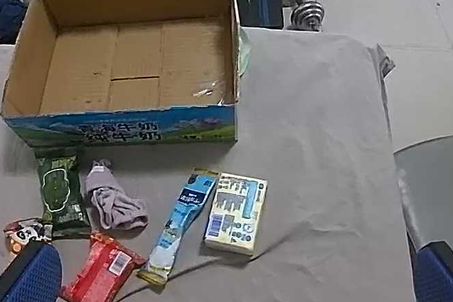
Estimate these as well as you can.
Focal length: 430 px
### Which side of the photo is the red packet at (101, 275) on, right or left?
left

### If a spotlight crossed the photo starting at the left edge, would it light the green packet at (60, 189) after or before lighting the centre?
before

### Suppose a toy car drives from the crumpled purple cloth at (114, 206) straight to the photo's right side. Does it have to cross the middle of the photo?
yes

